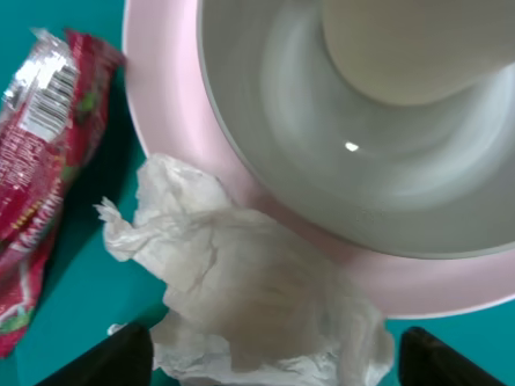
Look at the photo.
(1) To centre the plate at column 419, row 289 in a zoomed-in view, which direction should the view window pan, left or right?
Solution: Right
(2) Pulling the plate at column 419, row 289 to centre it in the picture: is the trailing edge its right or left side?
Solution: Right
